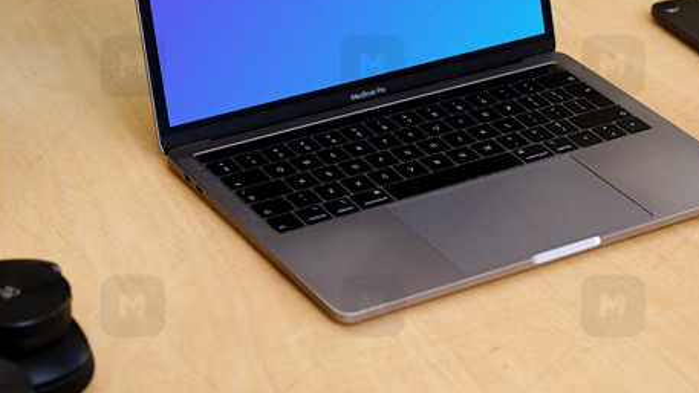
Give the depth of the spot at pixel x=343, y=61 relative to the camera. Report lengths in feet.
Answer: 4.3
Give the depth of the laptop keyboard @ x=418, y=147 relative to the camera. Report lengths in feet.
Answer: 4.2
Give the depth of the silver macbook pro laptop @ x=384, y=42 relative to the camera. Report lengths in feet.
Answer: 4.3
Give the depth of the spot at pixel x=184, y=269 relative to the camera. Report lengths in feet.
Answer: 3.9
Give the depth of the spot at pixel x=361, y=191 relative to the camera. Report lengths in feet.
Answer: 4.0
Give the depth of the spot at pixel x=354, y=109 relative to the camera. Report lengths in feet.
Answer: 4.3
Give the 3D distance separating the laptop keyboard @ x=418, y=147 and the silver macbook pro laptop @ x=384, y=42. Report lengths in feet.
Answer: 0.3
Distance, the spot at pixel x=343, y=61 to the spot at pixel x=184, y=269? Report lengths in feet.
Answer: 0.6
